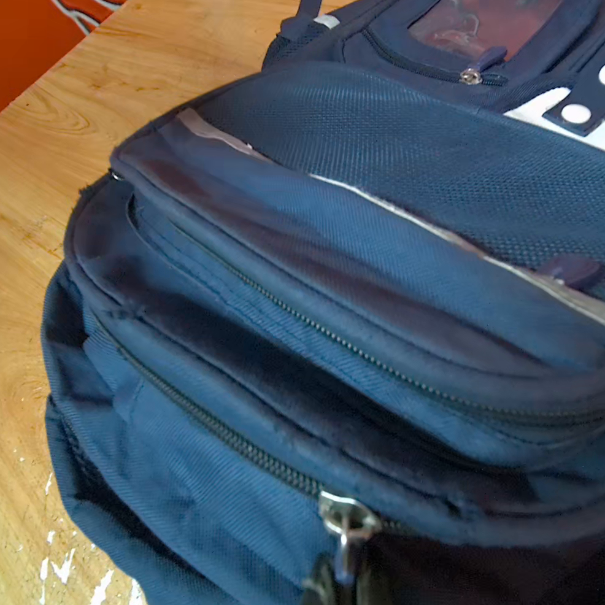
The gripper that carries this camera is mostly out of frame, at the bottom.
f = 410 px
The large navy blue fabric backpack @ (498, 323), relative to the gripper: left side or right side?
right
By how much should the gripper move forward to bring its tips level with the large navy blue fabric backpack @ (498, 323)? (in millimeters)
34
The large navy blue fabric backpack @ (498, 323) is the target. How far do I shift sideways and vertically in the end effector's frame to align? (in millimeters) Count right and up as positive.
(40, 42)
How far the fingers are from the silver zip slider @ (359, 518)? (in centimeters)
1.2
